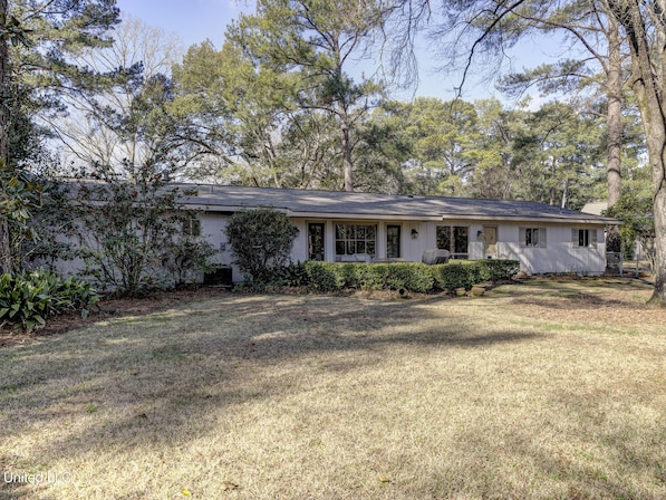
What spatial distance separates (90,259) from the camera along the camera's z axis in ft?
30.8

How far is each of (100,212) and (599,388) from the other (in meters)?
9.56

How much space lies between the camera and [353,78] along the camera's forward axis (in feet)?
71.0

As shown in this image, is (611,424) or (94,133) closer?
(611,424)

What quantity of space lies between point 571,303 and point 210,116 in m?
21.3

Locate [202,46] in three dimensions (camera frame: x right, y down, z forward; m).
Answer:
(-7.80, -12.15, 24.43)

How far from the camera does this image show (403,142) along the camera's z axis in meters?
24.6

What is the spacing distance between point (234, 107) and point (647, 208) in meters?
20.2

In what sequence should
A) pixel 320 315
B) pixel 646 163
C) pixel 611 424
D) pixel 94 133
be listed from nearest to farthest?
pixel 611 424, pixel 320 315, pixel 94 133, pixel 646 163

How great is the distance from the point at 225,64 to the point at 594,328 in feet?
73.6

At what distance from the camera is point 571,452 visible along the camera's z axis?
8.80 ft

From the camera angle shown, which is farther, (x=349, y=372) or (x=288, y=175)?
(x=288, y=175)

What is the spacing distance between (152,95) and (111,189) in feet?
52.6

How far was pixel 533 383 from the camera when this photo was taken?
3979mm

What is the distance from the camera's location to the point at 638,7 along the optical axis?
319 inches

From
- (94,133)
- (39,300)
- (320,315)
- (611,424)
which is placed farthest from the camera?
(94,133)

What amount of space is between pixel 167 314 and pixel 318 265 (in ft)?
14.9

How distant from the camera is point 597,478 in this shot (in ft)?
7.89

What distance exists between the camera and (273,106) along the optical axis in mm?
21300

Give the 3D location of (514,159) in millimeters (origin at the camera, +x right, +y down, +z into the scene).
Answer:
(11018, -5510, 25091)

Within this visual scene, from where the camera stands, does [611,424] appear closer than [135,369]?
Yes

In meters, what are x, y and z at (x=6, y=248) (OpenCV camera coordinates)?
(-5.78, -0.03, 7.18)

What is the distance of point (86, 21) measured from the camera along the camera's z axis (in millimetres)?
16090
